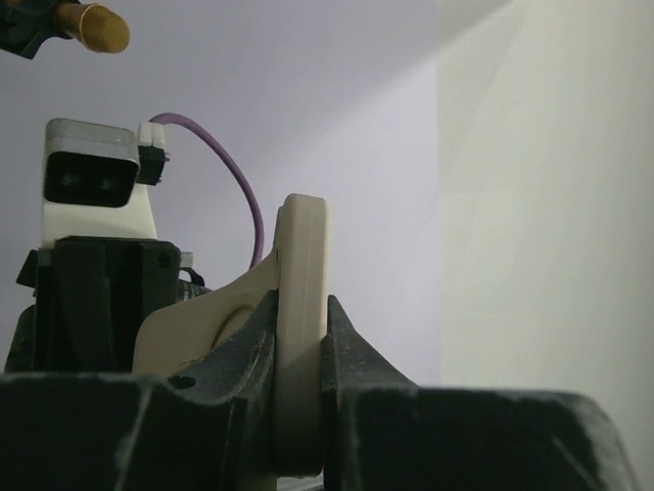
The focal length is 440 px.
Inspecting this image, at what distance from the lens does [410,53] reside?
2.922 feet

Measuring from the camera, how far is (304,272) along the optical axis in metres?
0.11

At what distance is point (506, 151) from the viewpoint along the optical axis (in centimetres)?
103.9

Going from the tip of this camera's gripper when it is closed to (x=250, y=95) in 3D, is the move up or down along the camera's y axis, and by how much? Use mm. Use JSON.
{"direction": "up", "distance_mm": 286}

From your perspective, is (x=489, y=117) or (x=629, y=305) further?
(x=629, y=305)

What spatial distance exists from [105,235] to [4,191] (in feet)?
1.91

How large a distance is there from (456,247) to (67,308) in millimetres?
931

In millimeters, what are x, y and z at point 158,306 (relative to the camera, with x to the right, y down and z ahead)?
(-88, 32, 229)

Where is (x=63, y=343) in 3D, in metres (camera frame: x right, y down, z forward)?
(-0.127, 0.047, 0.211)

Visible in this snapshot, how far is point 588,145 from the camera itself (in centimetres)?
110.7

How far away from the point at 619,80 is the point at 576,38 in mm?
169

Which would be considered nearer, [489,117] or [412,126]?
[412,126]

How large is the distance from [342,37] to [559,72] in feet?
1.86

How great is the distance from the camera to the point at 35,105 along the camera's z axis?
2.244 ft

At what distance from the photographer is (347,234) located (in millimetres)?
897

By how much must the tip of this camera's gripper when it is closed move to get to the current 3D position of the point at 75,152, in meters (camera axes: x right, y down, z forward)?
(-0.114, -0.063, 0.060)

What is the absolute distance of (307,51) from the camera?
2.675 ft

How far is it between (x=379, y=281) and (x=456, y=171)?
0.31 metres

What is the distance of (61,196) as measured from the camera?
22.8 centimetres

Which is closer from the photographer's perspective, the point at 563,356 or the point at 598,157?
the point at 598,157

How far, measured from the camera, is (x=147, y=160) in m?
0.24

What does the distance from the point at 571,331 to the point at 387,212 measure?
2.211 ft

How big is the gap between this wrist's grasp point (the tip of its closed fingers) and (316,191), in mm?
720

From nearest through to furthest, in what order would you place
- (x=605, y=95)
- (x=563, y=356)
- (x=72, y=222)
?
(x=72, y=222), (x=605, y=95), (x=563, y=356)

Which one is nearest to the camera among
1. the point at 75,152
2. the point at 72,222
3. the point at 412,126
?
the point at 75,152

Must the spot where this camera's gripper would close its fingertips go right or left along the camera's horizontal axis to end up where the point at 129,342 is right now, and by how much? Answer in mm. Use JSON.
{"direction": "left", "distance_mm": 96}

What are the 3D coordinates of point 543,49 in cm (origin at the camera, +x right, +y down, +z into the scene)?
(50.5, -45.7, 102.6)
